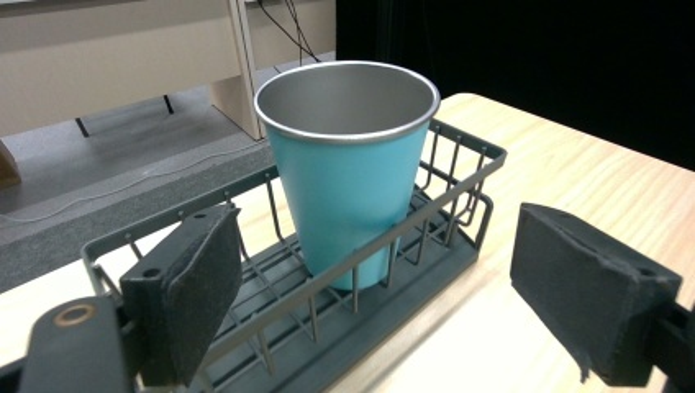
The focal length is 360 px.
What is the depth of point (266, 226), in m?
0.329
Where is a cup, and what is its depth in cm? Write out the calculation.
Position in the image: (346, 110)
Edges: (334, 63), (388, 228)
Span in pixels = √((388 - 334)² + (228 - 63)²) = 174 px
Physical span ≈ 9.6 cm
Distance = focal length · physical span / span in pixels = 360 · 9.6 / 174 = 19.9 cm
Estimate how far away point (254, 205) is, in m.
0.353
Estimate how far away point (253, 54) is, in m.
1.472
